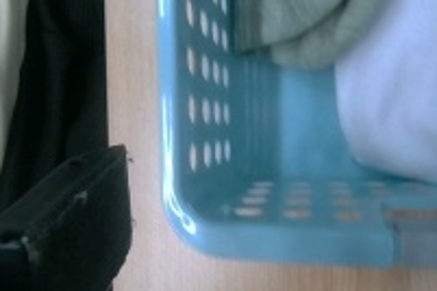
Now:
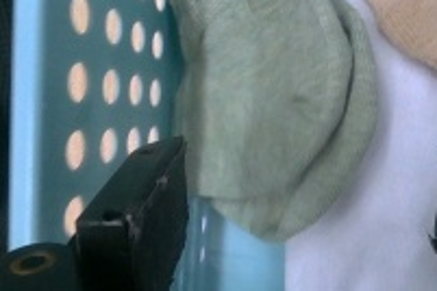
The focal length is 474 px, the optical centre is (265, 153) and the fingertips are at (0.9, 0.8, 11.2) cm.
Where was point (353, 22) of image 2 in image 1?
out of view
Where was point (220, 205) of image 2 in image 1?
[278, 53]
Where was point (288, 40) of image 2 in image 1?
out of view
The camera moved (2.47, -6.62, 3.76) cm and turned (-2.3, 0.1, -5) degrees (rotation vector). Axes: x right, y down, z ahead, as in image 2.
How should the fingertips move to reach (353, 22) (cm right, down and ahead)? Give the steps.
Match in image 1: out of view, so can't triangulate
Depth by eye ≈ 12.9 cm
Right of the camera = (x − centre x) × depth / focal length = (353 − 265) × 12.9 / 474 = 2.4 cm
Down from the camera = (y − centre y) × depth / focal length = (22 − 153) × 12.9 / 474 = -3.6 cm
Offset = (right, down, depth) − fingertips = (2.4, -3.6, 12.9) − (0.9, 0.8, 11.2) = (1.5, -4.4, 1.7) cm
Would the fingertips close on that exact spot? no
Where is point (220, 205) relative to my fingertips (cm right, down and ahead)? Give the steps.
Match in image 1: (278, 53)
Lens distortion: small
Corrected for the turn = (278, 53) rotated by (2.3, -0.1, 5) degrees = (287, 34)
Shift in y = 34 − 205 = -171 px
Pixels from centre = 34 − 153 = -119 px
Depth = (focal length × move down − pixels from centre × move ahead) / shift = (474 × (-6.62) − (-119) × 3.76) / (-171) = (-3137.88 − (-447.44)) / (-171) = -2690.44 / (-171) = 15.7 cm
Right of the camera = (x − centre x) × depth / focal length = (220 − 265) × 15.7 / 474 = -1.5 cm
Down from the camera = (y − centre y) × depth / focal length = (205 − 153) × 15.7 / 474 = 1.7 cm
Offset = (right, down, depth) − fingertips = (-1.5, 1.7, 15.7) − (0.9, 0.8, 11.2) = (-2.4, 0.9, 4.5) cm
Would the fingertips close on that exact spot? no
